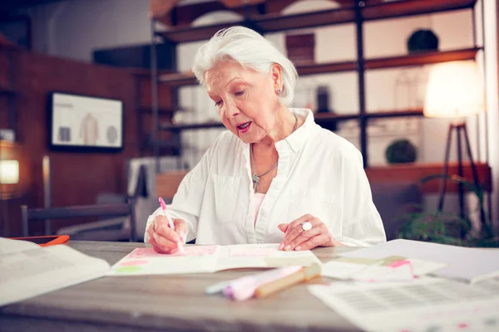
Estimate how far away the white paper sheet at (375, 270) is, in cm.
77.5
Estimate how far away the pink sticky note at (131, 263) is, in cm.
93.9
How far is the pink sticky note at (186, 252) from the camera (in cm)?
104.7
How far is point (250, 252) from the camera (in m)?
0.99
